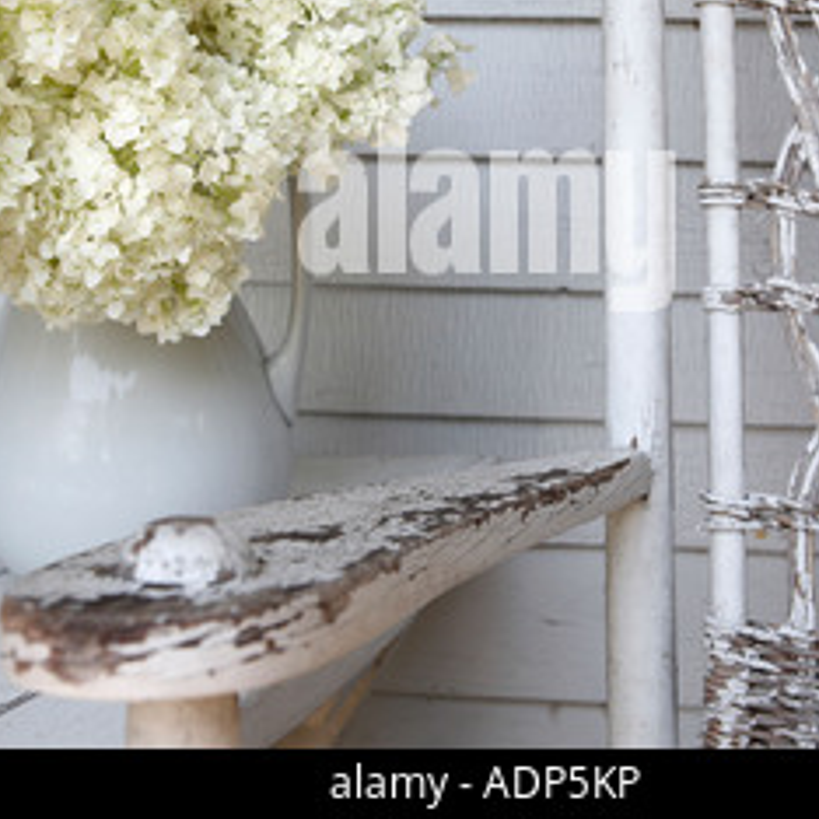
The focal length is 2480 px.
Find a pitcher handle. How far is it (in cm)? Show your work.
Pixel: (299, 309)
Opposite edges: (285, 418), (292, 173)
Size in pixels = √((292 − 285)² + (418 − 173)²) = 245 px
True size ≈ 13.3 cm
Distance from the camera = focal length × true size ÷ size in pixels = 2480 × 13.3 ÷ 245 = 134.6 cm
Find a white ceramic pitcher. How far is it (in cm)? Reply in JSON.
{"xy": [127, 425], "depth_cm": 125.2}
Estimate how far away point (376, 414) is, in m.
1.578
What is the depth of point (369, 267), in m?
1.569
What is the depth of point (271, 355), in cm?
135.6
